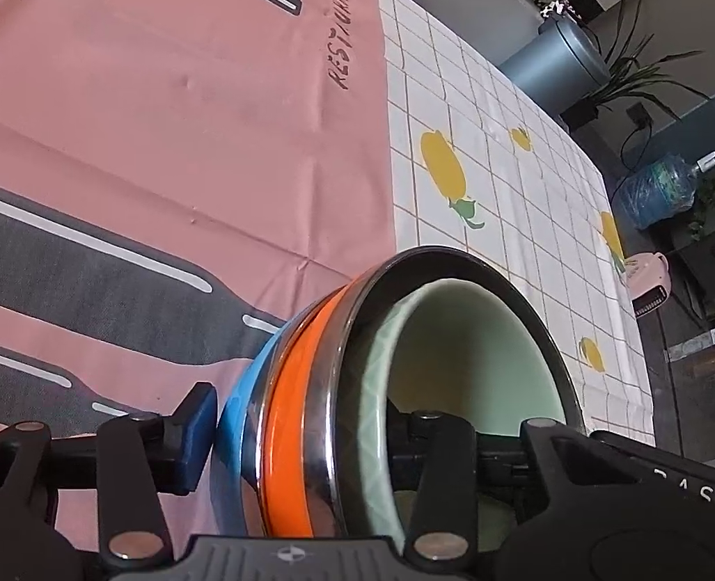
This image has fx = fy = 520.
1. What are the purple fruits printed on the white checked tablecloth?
The fruits are yellow, not purple; they look like lemons.
2. How much distance lies between the spot at column 388, row 117 and the pink printed cloth at pixel column 121, row 85, point to point, in inches? A rough figure will do.
7 in
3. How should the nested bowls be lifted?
Grip the walls of the stack firmly and keep it level so the bowls inside don't slip out.
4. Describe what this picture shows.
A black gripper holds a stack of nested bowls, with a pale green one innermost and orange and blue outer ones, over a table covered with a pink printed sheet and a white checked cloth with yellow fruit.
